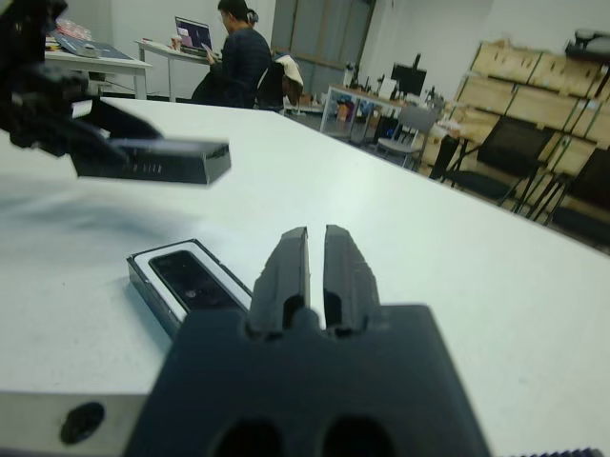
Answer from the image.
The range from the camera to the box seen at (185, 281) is 0.2m.
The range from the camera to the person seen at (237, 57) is 1.7m.
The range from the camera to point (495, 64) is 2.1m.
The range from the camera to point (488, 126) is 2.2m.
